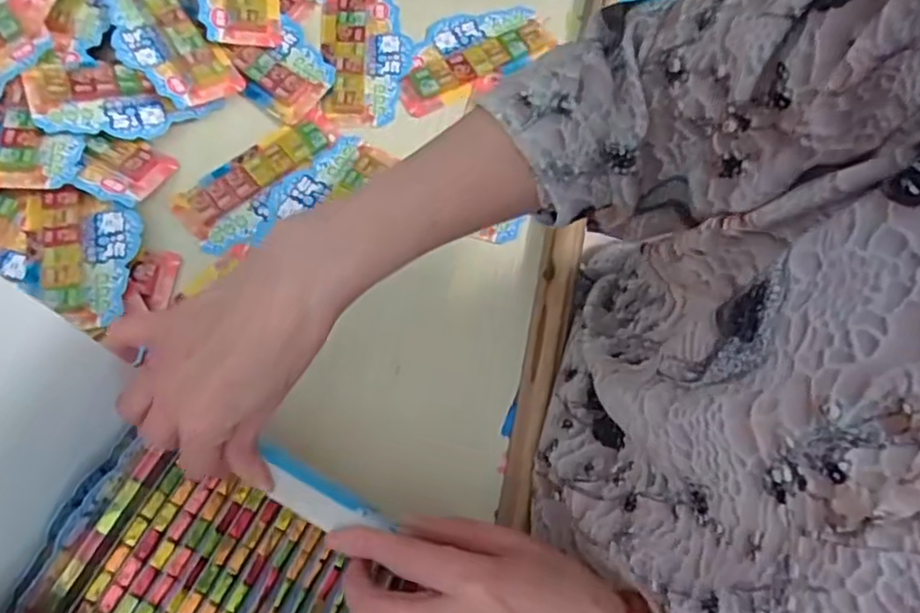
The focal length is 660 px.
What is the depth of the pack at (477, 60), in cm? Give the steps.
Opposite edges: (400, 100), (553, 35)
Real size ≈ 14.3 cm
Apparent size = √((553 - 400)² + (100 - 35)²) = 166 px
Distance from the camera = focal length · real size / apparent size = 660 · 14.3 / 166 = 56.9 cm
